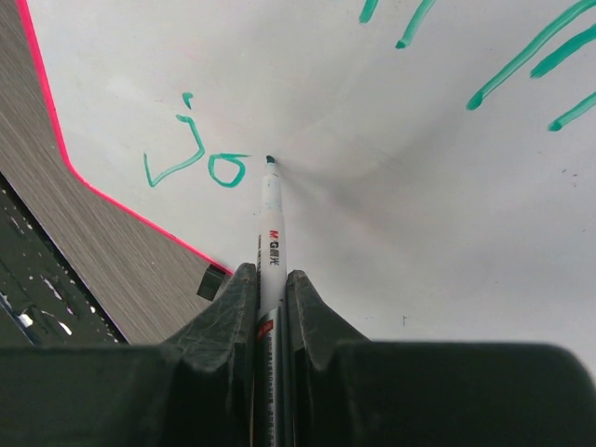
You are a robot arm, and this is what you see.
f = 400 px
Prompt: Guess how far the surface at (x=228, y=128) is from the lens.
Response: 17.5 centimetres.

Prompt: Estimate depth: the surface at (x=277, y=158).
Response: 17.6 centimetres.

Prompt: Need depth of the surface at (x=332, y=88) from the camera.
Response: 13.7 centimetres.

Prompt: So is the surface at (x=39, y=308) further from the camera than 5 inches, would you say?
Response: Yes.

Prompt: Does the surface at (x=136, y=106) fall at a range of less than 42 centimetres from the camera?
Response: Yes.

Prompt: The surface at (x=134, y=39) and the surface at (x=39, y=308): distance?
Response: 25.7 centimetres.

